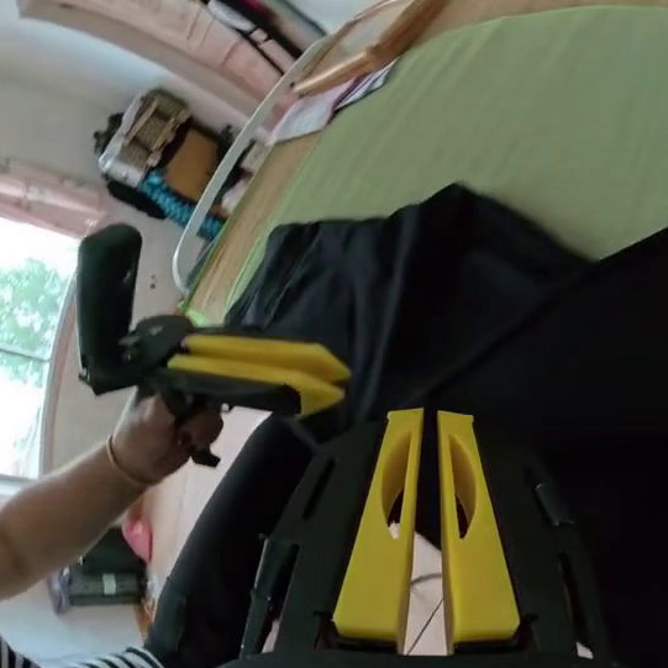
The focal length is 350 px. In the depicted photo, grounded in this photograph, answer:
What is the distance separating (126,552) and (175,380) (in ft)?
15.27

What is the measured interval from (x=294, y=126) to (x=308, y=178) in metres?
0.40

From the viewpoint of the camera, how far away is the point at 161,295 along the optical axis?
3826 mm

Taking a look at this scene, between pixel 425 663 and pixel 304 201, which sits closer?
pixel 425 663

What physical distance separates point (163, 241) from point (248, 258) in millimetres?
3235

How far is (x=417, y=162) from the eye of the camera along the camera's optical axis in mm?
516

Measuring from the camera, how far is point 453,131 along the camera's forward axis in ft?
1.60

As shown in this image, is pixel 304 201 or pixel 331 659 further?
pixel 304 201

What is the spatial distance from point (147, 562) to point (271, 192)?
14.295 feet

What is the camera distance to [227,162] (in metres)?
1.19

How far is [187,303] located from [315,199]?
62.2 cm

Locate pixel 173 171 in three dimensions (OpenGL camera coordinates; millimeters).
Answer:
(-1334, 1346, -2661)

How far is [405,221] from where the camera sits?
1.421 ft

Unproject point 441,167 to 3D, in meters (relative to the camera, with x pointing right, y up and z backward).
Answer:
(0.137, 0.245, -0.468)

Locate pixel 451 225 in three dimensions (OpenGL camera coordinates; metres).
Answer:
(0.123, 0.126, -0.372)

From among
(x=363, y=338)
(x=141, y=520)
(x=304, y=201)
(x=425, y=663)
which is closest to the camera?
(x=425, y=663)

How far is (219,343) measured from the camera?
23.5cm

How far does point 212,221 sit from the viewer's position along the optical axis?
3023mm

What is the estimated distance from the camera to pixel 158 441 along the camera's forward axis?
0.26 meters

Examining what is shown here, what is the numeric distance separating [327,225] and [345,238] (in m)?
0.07

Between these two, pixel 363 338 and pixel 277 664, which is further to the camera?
pixel 363 338

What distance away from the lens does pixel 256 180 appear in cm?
116.2

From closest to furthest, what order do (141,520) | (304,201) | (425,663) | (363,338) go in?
(425,663) < (363,338) < (304,201) < (141,520)
